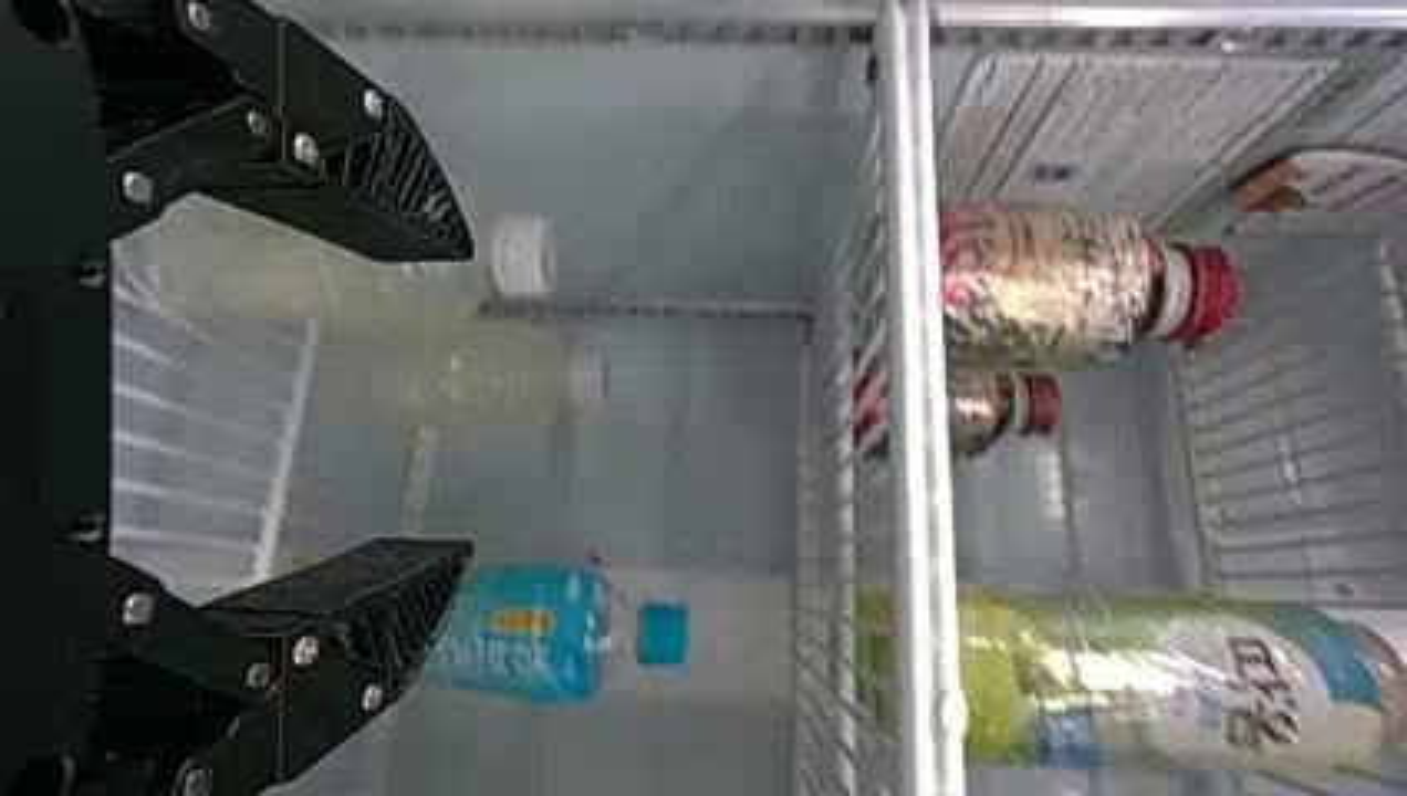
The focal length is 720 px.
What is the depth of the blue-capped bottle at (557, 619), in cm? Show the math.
Actual span ≈ 6.1 cm
Endpoints: (557, 568), (557, 701)
Apparent span = 701 - 568 = 133 px
Depth = focal length · actual span / apparent span = 720 · 6.1 / 133 = 33.0 cm
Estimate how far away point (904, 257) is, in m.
0.204
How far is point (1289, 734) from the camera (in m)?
0.217
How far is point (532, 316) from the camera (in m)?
0.557
